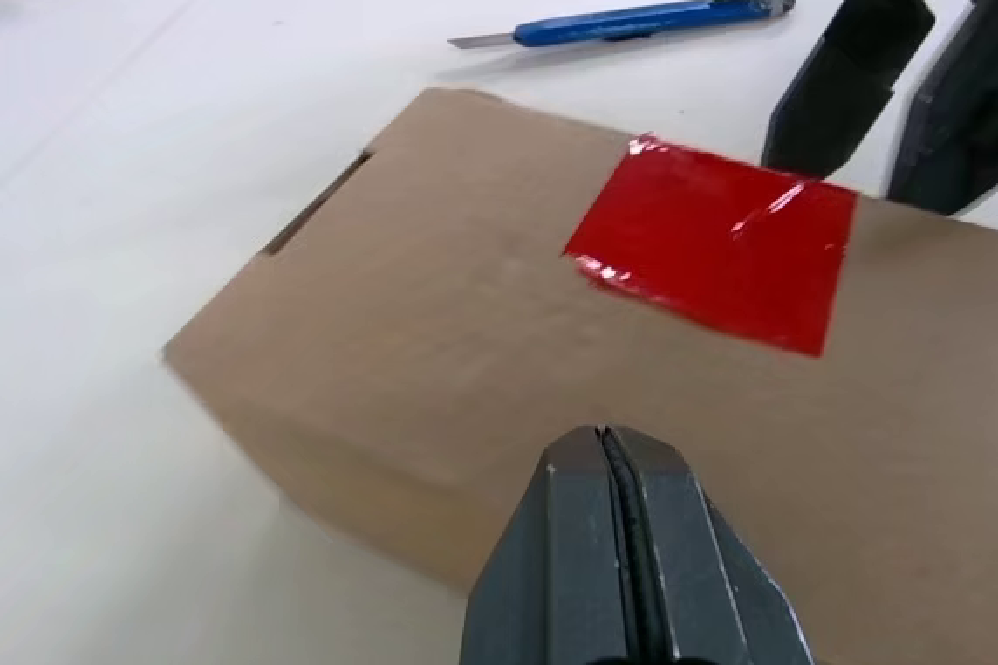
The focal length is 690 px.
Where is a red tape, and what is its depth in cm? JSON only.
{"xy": [735, 245], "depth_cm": 12.0}
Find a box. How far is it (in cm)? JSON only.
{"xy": [901, 454], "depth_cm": 9.8}
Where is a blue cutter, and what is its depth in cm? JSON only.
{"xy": [704, 11], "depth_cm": 25.8}
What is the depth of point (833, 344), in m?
0.11
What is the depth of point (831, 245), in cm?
11.9
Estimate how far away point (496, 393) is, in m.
0.10
